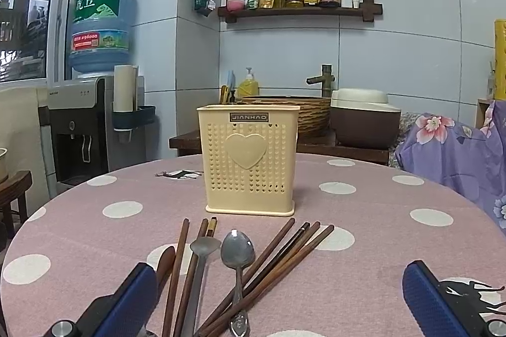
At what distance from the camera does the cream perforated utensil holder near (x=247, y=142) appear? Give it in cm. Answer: It's 41.4 cm away.
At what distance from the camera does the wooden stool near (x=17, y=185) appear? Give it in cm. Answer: It's 50.4 cm away.
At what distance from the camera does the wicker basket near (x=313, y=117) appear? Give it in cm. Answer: It's 106.3 cm away.
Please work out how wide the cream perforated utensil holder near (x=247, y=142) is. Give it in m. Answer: Best guess: 0.129 m.
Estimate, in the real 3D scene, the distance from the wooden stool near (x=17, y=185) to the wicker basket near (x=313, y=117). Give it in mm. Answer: That's roughly 933 mm.
